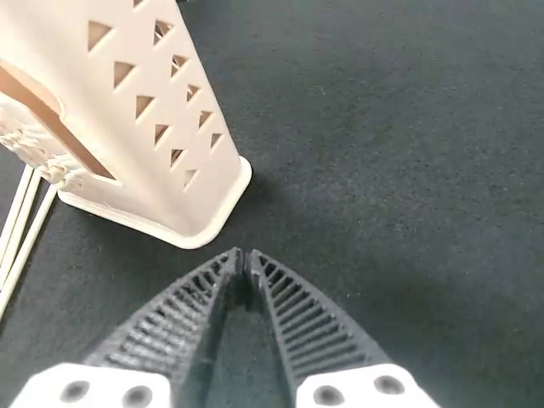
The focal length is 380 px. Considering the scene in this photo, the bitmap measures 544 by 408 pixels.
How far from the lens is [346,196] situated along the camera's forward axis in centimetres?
20.2

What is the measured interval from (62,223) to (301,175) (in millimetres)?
158

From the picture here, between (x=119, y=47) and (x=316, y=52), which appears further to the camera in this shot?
(x=316, y=52)

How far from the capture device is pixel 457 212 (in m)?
0.181

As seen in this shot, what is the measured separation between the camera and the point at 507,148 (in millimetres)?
191

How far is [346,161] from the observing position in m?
0.213

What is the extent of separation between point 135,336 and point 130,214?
0.143 metres

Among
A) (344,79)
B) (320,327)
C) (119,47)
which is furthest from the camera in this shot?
(344,79)

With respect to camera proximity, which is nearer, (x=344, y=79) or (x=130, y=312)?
(x=130, y=312)

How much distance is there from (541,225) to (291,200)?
0.114 metres

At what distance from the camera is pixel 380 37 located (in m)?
0.258

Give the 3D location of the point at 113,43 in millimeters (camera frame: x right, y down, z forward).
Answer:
(-57, -57, 144)

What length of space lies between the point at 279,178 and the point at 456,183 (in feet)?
0.300

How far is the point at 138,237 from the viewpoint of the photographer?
0.741ft

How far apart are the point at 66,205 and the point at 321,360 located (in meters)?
0.229

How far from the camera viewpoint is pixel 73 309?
214mm

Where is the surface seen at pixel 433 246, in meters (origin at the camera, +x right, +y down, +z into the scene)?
(0.076, 0.023, 0.176)

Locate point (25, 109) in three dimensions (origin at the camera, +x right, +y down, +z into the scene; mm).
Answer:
(-104, -37, 165)

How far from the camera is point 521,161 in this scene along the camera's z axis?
7.30 inches

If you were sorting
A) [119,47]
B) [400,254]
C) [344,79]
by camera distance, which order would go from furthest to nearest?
[344,79] → [400,254] → [119,47]

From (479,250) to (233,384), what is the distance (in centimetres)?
12.3

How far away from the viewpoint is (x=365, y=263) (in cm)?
18.1
